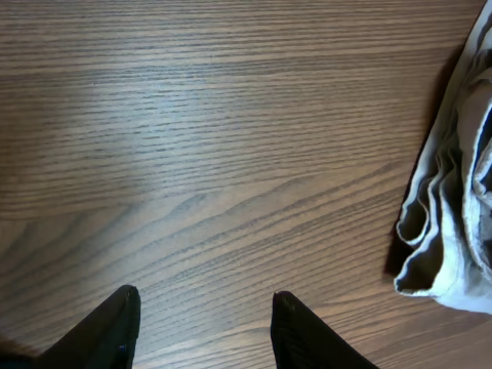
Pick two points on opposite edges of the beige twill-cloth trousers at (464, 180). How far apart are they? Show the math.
True size ≈ 25.2 cm
Edges: (464, 47), (464, 309)
Apparent size = 309 − 47 = 262 px
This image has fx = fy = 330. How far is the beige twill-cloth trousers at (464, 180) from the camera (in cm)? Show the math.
Depth = focal length × true size / apparent size = 330 × 25.2 / 262 = 31.7 cm
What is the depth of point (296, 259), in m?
0.285
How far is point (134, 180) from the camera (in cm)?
23.0
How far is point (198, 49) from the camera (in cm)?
22.7
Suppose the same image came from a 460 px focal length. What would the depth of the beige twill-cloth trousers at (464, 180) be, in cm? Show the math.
Depth = focal length × true size / apparent size = 460 × 25.2 / 262 = 44.2 cm
